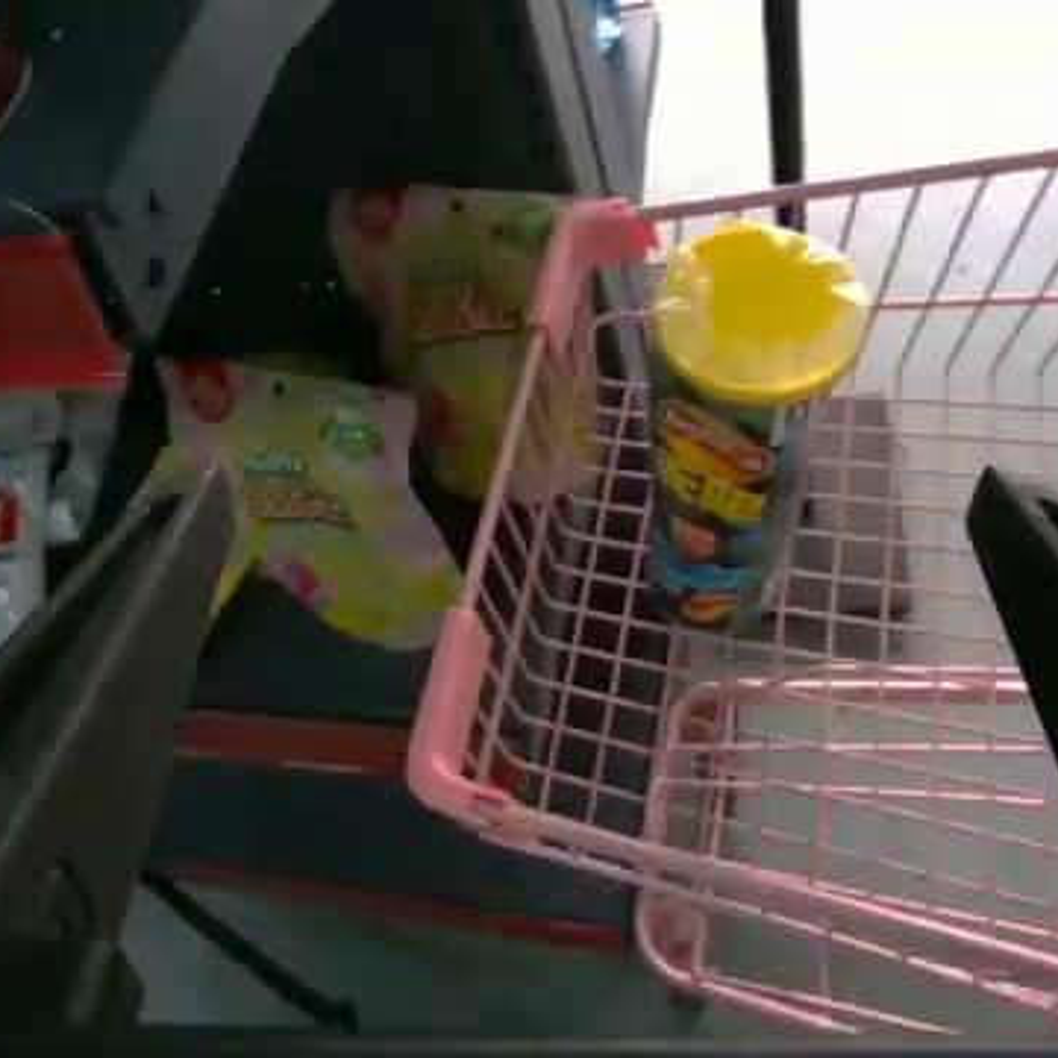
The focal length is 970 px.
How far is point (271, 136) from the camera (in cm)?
58.6
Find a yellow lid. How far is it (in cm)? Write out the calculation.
Location: (765, 298)
Opposite edges: (658, 295), (863, 336)
Apparent span = √((863 − 658)² + (336 − 295)²) = 209 px
Real span ≈ 6.8 cm
Depth = focal length × real span ÷ apparent span = 970 × 6.8 ÷ 209 = 31.6 cm
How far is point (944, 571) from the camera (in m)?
1.079
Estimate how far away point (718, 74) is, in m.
1.556
